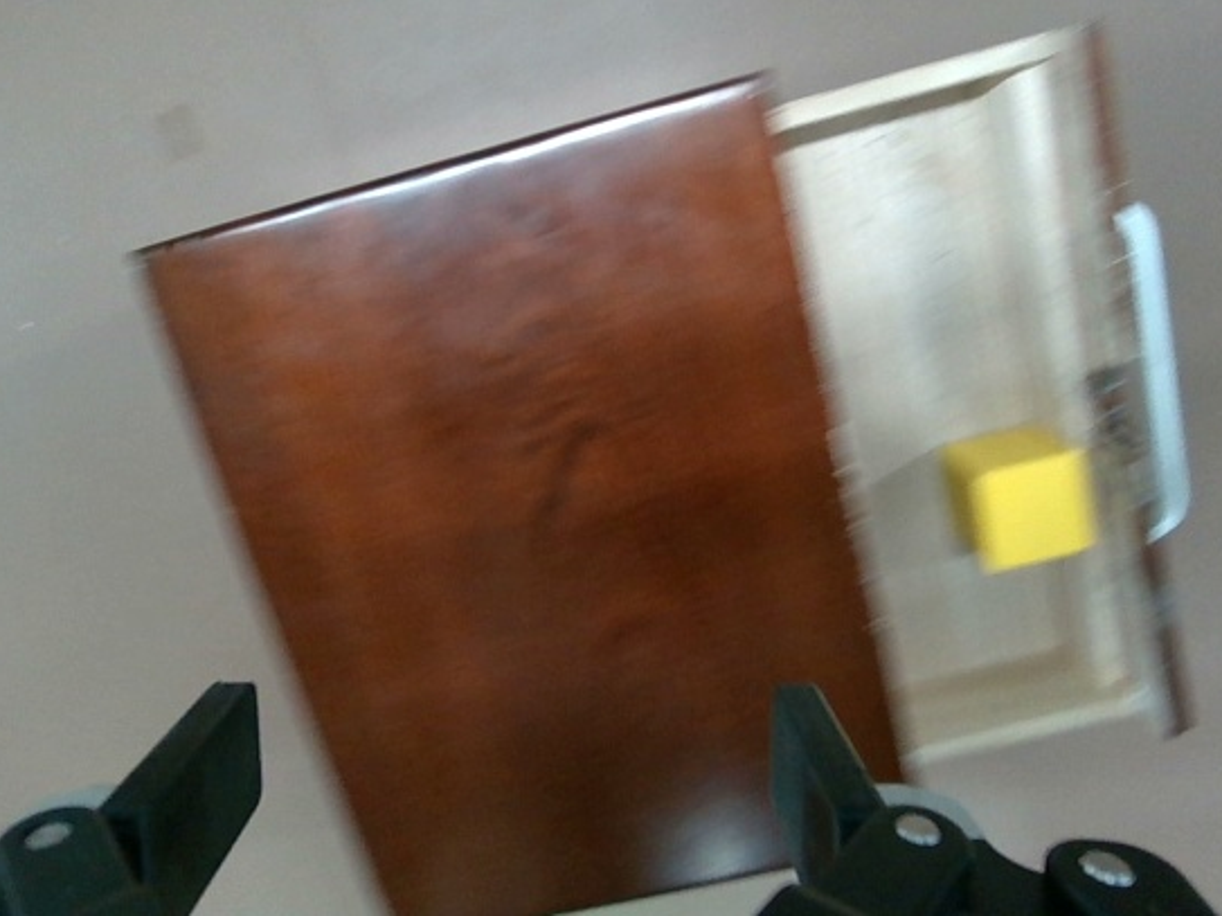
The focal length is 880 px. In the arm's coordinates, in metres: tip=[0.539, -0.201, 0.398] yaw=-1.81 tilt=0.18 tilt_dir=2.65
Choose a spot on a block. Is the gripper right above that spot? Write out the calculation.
Block: at (1022, 500)
Going straight down, the gripper lands at: (566, 419)
Offset right in the image ≈ 0.207 m
Offset up in the image ≈ -0.055 m
Image right, in the arm's axes = (cos(yaw), sin(yaw)) = (cos(-1.81), sin(-1.81)) = (-0.237, -0.972)
Image up, in the arm's axes = (-sin(yaw), cos(yaw)) = (0.972, -0.237)
Move = offset right * image right + offset up * image up = 0.207 * (-0.237, -0.972) + (-0.055) * (0.972, -0.237) = (-0.103, -0.188) m
Goal = tip + move = (0.539, -0.201) + (-0.103, -0.188) = (0.436, -0.389) m
Length of the move = sqrt((-0.103)^2 + (-0.188)^2) = 0.214 m
Lined up (within 0.02 m)? 0.214 >= 0.02, so no
